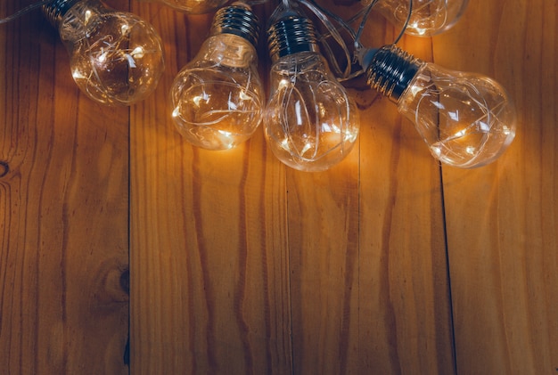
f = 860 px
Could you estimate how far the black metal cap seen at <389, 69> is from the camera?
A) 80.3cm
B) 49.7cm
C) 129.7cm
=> B) 49.7cm
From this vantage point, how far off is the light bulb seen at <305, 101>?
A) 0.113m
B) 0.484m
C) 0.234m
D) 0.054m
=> B) 0.484m
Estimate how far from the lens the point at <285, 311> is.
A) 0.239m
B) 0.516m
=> B) 0.516m
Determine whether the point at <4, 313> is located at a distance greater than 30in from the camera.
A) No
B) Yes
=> A) No
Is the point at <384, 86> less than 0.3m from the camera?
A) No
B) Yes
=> A) No
